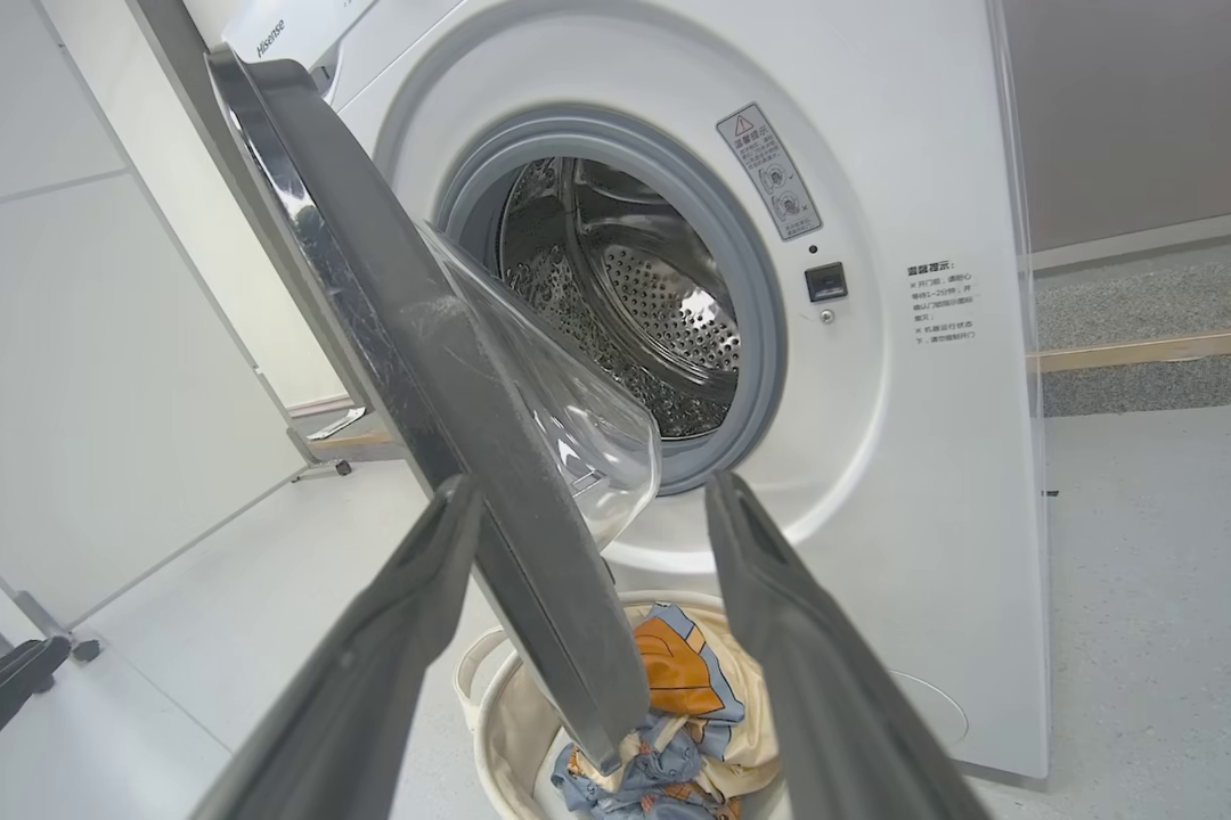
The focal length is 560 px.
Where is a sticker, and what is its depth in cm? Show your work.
Location: (747, 132)
Edge pixels: (736, 113), (807, 232)
Apparent size = √((807 - 736)² + (232 - 113)²) = 139 px
Physical size ≈ 8.5 cm
Depth = focal length · physical size / apparent size = 560 · 8.5 / 139 = 34.2 cm
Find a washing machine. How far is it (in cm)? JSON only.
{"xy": [716, 169], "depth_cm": 36.0}
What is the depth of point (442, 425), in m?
0.168
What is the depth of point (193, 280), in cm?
205.8
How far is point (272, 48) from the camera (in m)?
0.527
